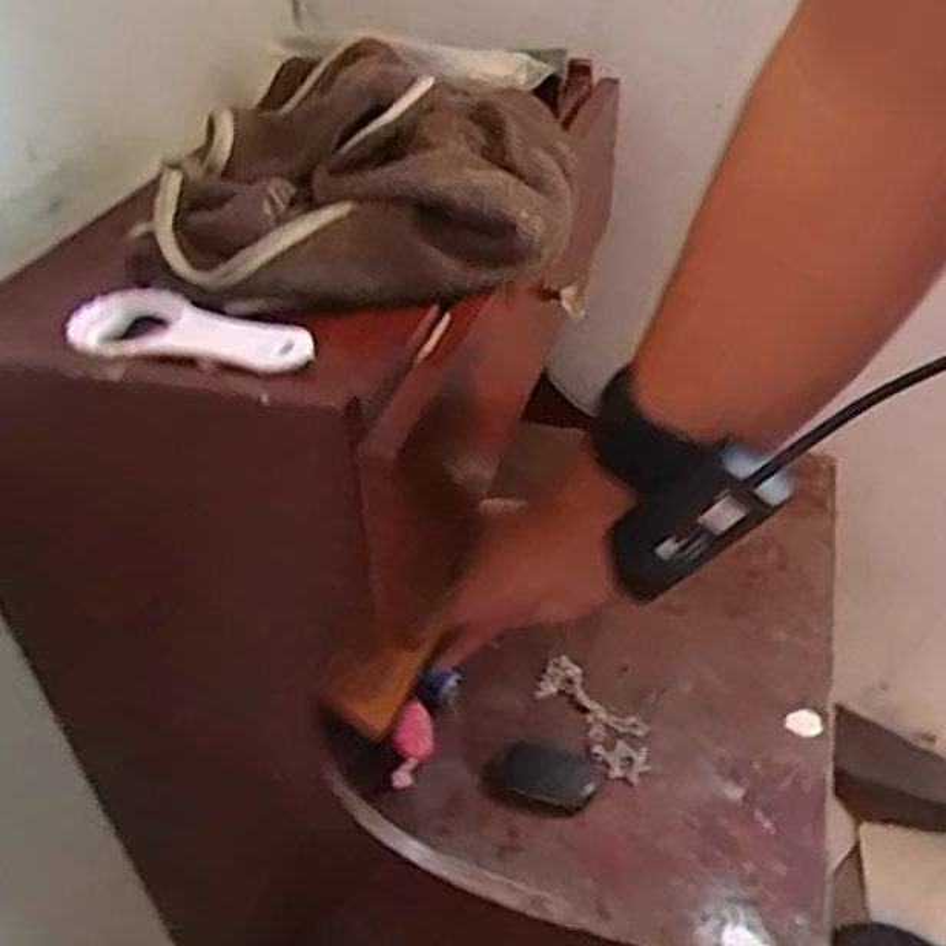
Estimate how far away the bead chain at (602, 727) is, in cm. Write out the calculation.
Edges: (539, 676), (649, 770)
True size ≈ 8.7 cm
Size in the image = √((649 - 539)² + (770 - 676)²) = 145 px
Focal length ≈ 940 px
Depth = focal length · true size / size in the image = 940 · 8.7 / 145 = 56.4 cm
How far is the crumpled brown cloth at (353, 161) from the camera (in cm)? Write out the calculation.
Edges: (137, 238), (572, 202)
True size ≈ 19.3 cm
Size in the image = √((572 - 137)² + (238 - 202)²) = 436 px
Depth = focal length · true size / size in the image = 940 · 19.3 / 436 = 41.6 cm
